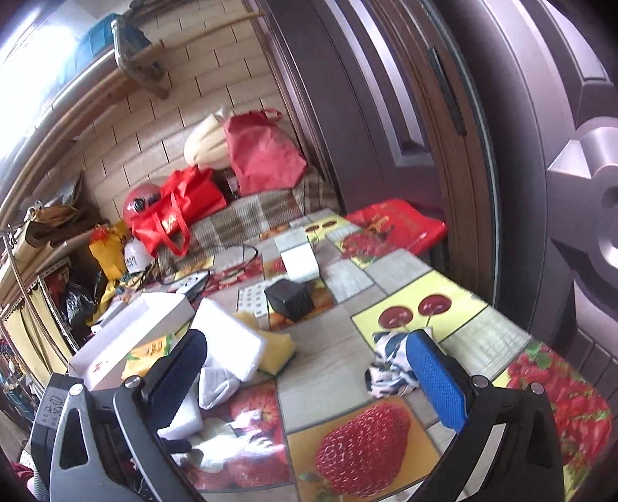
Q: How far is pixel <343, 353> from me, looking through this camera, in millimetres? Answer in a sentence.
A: Pixel <343, 353> has a depth from the camera of 230 millimetres.
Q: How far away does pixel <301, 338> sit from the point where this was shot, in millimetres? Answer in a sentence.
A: Relative to the camera, pixel <301, 338> sits at a depth of 277 millimetres.
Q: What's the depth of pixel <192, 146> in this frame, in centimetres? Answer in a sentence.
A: Pixel <192, 146> appears at a camera distance of 78.1 centimetres.
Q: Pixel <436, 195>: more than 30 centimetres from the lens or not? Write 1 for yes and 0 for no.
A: 1
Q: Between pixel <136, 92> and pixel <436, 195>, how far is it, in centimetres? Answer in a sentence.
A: The segment joining pixel <436, 195> and pixel <136, 92> has a length of 150.9 centimetres.
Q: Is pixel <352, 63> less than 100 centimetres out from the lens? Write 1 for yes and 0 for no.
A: 1
